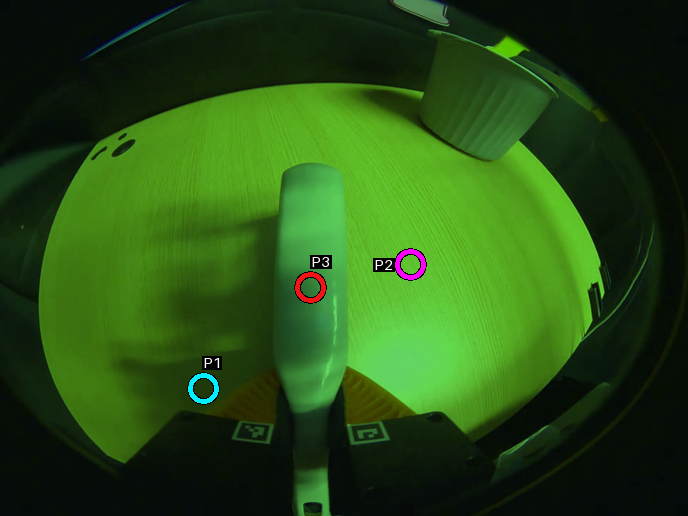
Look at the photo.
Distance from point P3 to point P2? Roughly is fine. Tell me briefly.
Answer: Around 130 mm, point to point.
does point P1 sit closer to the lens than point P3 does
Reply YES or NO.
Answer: NO.
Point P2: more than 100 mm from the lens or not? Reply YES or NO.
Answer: YES.
